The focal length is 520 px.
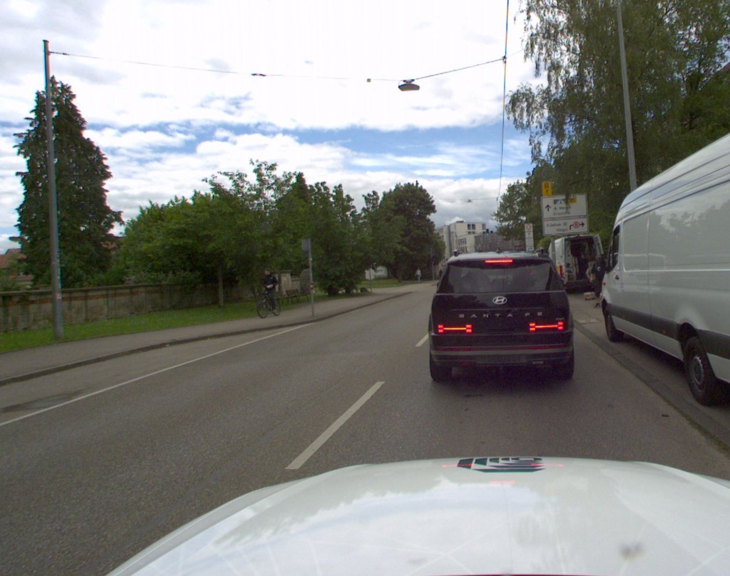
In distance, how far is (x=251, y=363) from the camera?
1022 centimetres

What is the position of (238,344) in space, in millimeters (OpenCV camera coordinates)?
(-2902, 1378, 14246)

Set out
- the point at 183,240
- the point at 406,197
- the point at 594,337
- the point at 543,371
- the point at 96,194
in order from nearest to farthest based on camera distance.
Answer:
the point at 543,371 → the point at 594,337 → the point at 183,240 → the point at 96,194 → the point at 406,197

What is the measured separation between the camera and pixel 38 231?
51.1 metres

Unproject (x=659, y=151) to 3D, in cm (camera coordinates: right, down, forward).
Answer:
(1000, -460, 1565)

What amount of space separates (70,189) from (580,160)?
46.1 m

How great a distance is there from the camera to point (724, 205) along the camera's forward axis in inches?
152

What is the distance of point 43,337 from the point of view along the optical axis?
1783 cm

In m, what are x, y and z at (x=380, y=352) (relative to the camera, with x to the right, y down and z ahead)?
(0.38, 1.13, 9.46)

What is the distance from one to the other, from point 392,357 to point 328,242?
82.9 ft

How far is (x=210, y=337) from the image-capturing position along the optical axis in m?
16.4

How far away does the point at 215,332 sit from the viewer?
17.2 meters

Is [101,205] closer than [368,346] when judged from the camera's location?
No

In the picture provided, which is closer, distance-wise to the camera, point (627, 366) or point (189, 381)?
point (627, 366)

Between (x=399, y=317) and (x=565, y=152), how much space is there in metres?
10.4

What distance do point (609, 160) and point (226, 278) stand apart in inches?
944

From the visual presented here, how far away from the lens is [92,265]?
179ft

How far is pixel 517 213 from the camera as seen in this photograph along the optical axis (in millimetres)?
60921

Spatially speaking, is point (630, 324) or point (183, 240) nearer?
point (630, 324)

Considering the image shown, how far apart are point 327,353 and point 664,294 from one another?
21.1ft

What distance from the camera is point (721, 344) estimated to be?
4.03 metres

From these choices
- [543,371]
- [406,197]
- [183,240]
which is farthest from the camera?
[406,197]

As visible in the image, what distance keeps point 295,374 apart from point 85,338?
10.7 metres
